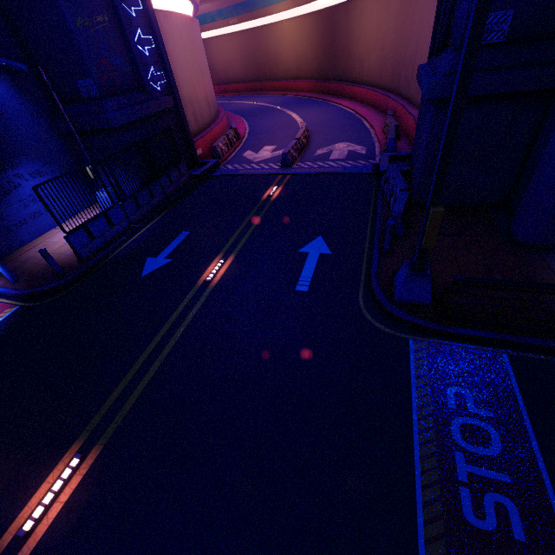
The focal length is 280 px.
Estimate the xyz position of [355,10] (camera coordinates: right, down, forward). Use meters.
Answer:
(7.15, -24.31, 25.30)

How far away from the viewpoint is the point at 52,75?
11852 mm

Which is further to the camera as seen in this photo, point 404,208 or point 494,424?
point 404,208

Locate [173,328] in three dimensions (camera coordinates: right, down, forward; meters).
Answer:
(-2.80, 1.37, 7.50)

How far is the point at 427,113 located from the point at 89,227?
12.7 meters

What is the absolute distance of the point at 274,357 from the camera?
6.38 metres

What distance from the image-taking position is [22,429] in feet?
19.2

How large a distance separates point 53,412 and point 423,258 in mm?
8877

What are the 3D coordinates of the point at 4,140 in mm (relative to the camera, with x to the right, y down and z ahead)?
(-10988, -5537, 11180)

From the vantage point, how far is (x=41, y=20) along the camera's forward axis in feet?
34.6

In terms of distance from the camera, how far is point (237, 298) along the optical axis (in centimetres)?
806

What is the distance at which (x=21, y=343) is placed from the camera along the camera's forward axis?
780 cm

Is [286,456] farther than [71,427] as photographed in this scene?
No

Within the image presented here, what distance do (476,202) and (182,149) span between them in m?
15.4

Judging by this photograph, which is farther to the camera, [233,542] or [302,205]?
[302,205]

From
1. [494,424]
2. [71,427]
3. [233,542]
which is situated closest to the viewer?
[233,542]

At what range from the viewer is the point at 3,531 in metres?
4.54

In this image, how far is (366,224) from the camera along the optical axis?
1024 cm

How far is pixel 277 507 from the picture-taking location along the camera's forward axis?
431 centimetres

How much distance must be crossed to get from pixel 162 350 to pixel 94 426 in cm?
196

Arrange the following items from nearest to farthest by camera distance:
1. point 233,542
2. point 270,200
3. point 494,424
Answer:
point 233,542, point 494,424, point 270,200

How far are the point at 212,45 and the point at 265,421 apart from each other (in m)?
58.1

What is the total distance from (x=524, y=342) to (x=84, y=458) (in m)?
8.94
